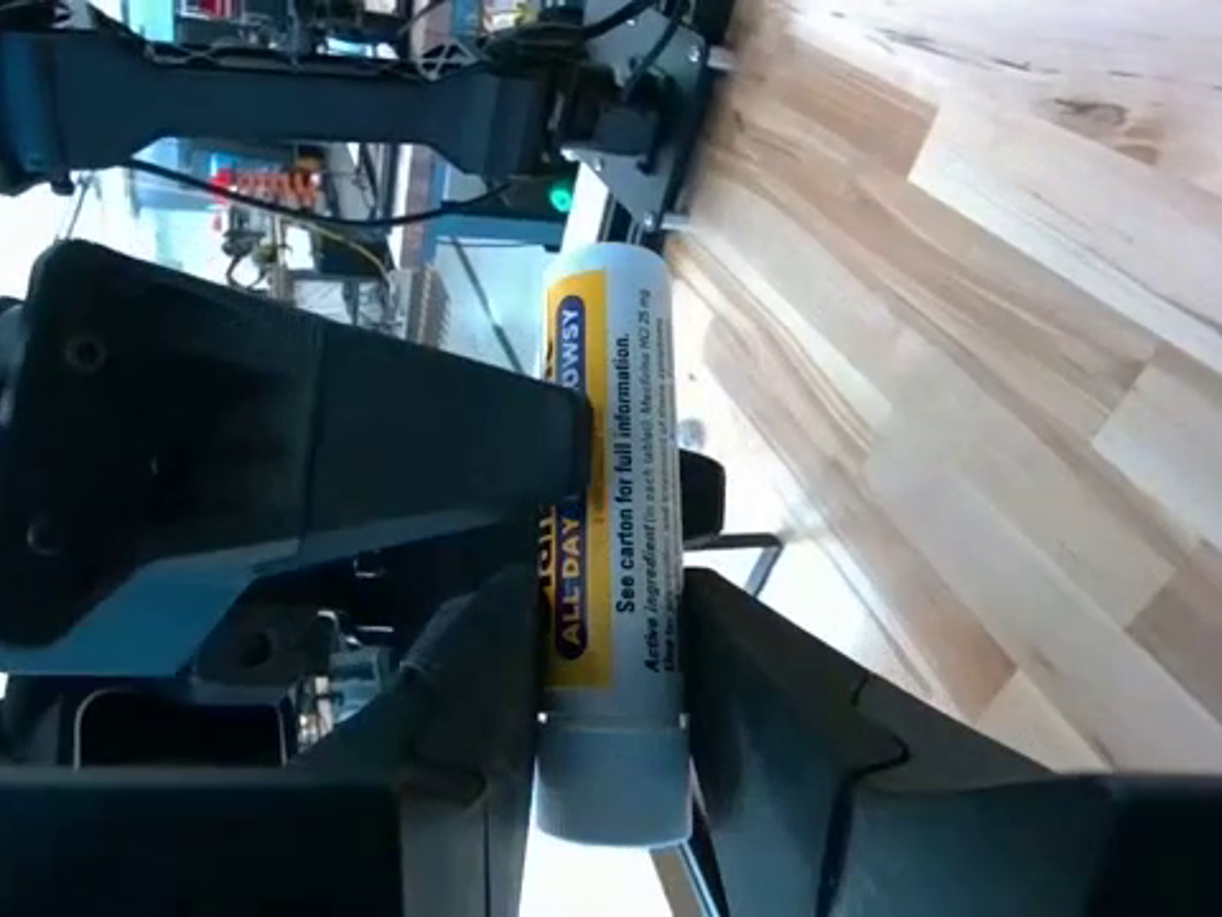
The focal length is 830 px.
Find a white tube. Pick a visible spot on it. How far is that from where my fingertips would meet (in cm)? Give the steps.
Where the fingertips would meet: pixel (624, 609), depth ≈ 11.0 cm
White tube: pixel (604, 510), depth ≈ 10.2 cm
Ahead = object depth - fingertip depth = 10.2 - 11.0 = -0.8 cm
Right of the fingertips ≈ -0.3 cm
Down from the fingertips ≈ -1.3 cm
Straight-line distance = √(ahead² + right² + down²) = √((-0.8)² + (-0.3)² + (-1.3)²) = 1.6 cm
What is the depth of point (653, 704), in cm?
9.4
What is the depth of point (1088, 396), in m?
0.295
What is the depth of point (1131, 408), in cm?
28.0
